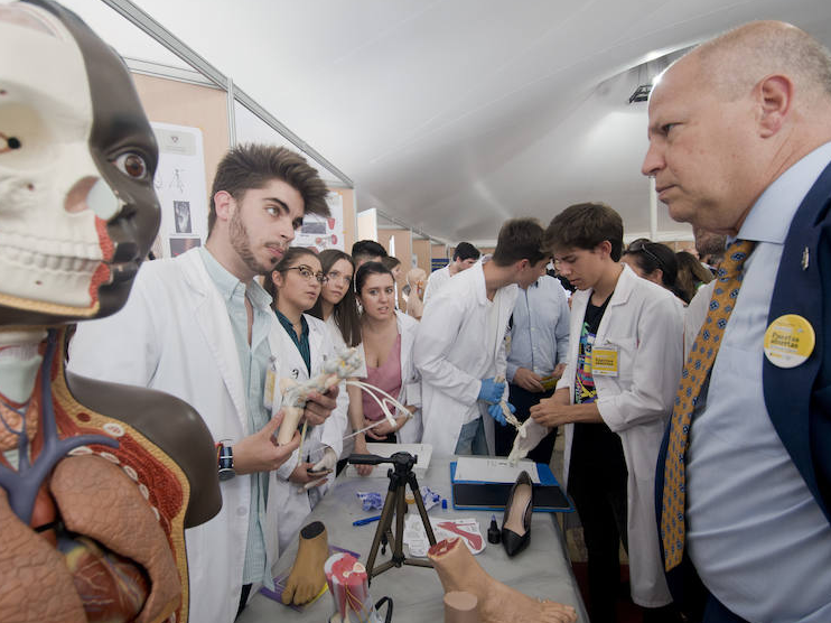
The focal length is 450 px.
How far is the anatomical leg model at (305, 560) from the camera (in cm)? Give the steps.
Edges: (322, 522), (296, 607)
True span across the line of sight ≈ 20.9 cm
Apparent span = √((322 - 296)² + (607 - 522)²) = 89 px
Depth = focal length × true span / apparent span = 450 × 20.9 / 89 = 105.7 cm
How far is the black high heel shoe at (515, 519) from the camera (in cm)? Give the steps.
Edges: (522, 471), (513, 557)
True span across the line of sight ≈ 25.8 cm
Apparent span = √((522 - 513)² + (557 - 471)²) = 86 px
Depth = focal length × true span / apparent span = 450 × 25.8 / 86 = 135.0 cm
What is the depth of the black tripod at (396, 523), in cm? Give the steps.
Edges: (358, 453), (378, 576)
True span across the line of sight ≈ 31.5 cm
Apparent span = √((378 - 358)² + (576 - 453)²) = 125 px
Depth = focal length × true span / apparent span = 450 × 31.5 / 125 = 113.4 cm
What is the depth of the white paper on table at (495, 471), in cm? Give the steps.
Edges: (454, 469), (538, 472)
True span across the line of sight ≈ 33.1 cm
Apparent span = √((538 - 454)² + (472 - 469)²) = 84 px
Depth = focal length × true span / apparent span = 450 × 33.1 / 84 = 177.3 cm
